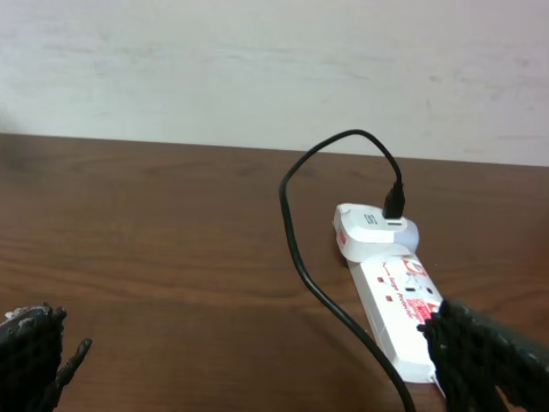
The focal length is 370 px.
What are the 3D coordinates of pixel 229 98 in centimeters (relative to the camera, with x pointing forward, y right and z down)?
(57.9, -7.2, -16.9)

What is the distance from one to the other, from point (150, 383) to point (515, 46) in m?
0.643

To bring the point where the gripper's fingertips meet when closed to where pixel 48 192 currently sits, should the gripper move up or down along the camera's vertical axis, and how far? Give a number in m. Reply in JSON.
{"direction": "up", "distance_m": 0.051}

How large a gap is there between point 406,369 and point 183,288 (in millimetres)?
189

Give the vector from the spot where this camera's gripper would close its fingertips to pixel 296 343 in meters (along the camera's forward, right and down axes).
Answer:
(0.199, 0.026, 0.073)

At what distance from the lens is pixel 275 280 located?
1.154 feet

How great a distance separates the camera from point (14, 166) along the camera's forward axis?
1.596ft

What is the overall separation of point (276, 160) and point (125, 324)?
35.8 centimetres

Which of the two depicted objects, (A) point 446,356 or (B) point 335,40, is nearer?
(A) point 446,356

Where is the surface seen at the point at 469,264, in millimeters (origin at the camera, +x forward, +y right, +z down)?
(409, 203, 62)

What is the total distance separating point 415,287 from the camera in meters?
0.330

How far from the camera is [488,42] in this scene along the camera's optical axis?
56.3 centimetres

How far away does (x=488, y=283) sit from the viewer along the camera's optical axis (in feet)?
1.277

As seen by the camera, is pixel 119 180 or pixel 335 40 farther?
pixel 335 40

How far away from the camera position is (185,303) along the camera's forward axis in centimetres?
31.5

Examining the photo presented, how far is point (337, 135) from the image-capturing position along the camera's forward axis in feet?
2.029

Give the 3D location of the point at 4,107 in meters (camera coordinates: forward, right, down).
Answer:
(0.553, -0.436, -0.160)

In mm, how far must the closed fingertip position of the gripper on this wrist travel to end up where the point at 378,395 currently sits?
213

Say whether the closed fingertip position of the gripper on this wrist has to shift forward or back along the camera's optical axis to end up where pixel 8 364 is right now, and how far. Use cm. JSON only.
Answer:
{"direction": "back", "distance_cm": 2.7}

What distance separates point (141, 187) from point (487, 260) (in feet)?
1.362

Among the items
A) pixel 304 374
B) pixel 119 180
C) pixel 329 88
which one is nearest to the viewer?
pixel 304 374

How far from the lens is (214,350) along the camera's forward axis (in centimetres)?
27.9

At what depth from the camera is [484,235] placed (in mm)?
463

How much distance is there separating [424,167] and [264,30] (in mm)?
326

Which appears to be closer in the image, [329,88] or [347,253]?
[347,253]

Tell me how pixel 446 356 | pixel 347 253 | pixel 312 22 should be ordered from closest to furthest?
pixel 446 356 → pixel 347 253 → pixel 312 22

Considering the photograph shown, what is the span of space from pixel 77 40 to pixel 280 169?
0.355 meters
